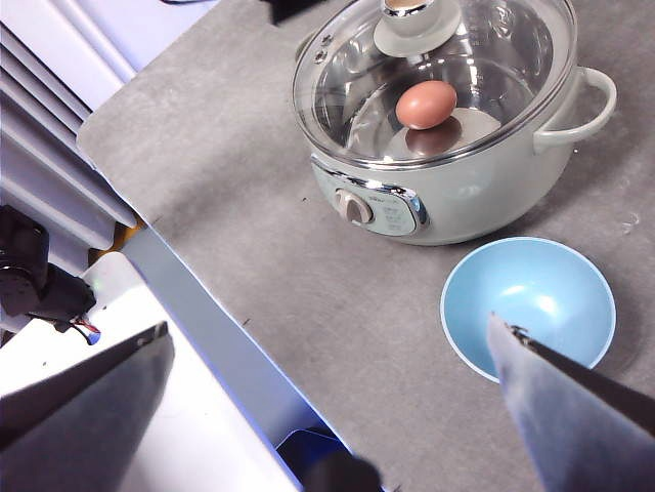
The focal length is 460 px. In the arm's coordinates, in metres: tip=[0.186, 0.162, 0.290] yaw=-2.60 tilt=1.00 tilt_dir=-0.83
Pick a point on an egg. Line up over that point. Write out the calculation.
Egg: pixel (428, 104)
Going straight down, the gripper lands at: (434, 478)
Error right in the image ≈ 0.038 m
Error up in the image ≈ 0.290 m
Image right, in the arm's axes = (cos(yaw), sin(yaw)) = (cos(-2.60), sin(-2.60)) = (-0.857, -0.516)
Image up, in the arm's axes = (-sin(yaw), cos(yaw)) = (0.516, -0.857)
Move = error right × image right + error up × image up = 0.038 × (-0.857, -0.516) + 0.290 × (0.516, -0.857) = (0.117, -0.268) m
Target = tip + move = (0.186, 0.162) + (0.117, -0.268) = (0.303, -0.106) m
Distance to move = √(0.117² + (-0.268)²) = 0.292 m
Already lined up (within 0.02 m)? 0.292 ≥ 0.02, so no
